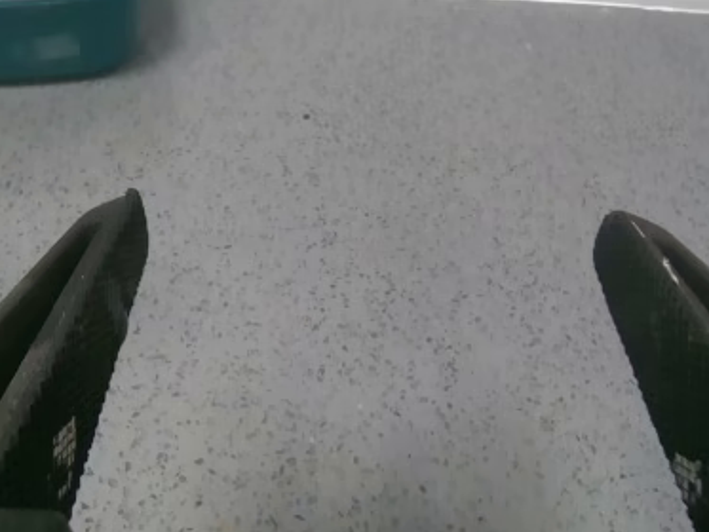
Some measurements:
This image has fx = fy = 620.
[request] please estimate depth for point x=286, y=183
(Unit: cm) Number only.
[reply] 40.0
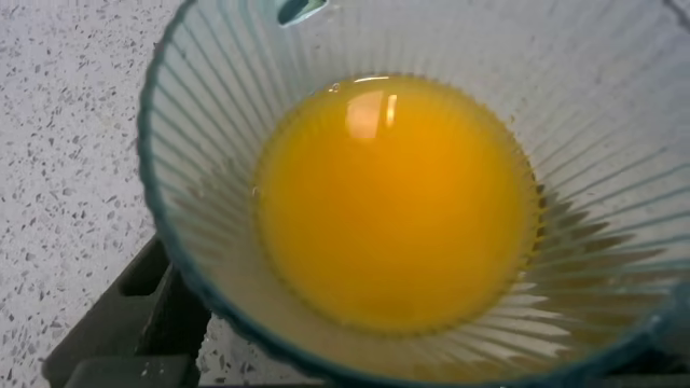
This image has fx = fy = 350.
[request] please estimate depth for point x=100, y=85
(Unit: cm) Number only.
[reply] 18.8
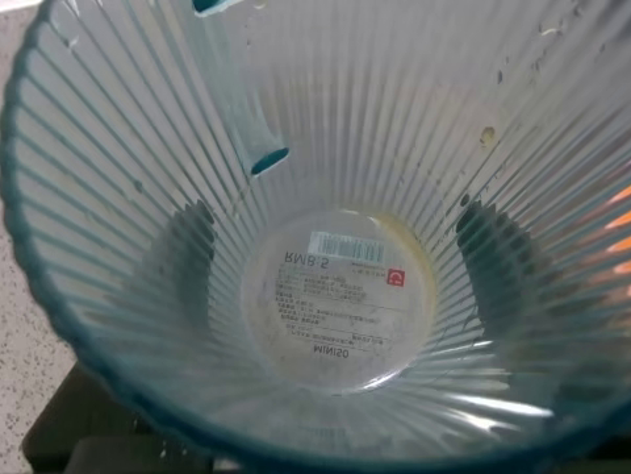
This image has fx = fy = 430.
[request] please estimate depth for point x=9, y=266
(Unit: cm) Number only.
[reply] 29.1
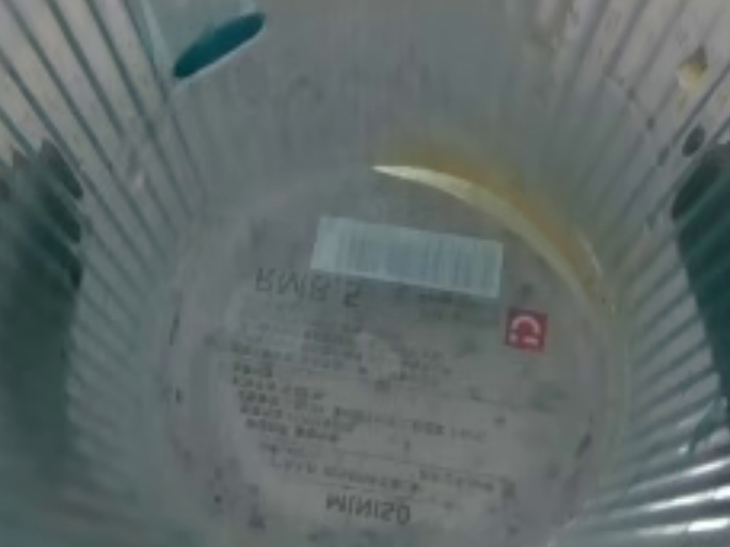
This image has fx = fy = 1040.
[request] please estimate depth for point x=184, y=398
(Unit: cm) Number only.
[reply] 16.0
